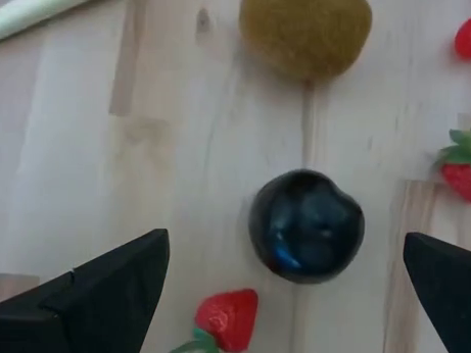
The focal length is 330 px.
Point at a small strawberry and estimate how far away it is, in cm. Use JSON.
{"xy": [226, 318], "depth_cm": 16.1}
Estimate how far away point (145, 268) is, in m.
0.088
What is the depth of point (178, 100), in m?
0.197
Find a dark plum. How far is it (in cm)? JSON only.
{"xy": [307, 224], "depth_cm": 14.7}
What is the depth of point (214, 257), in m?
0.188
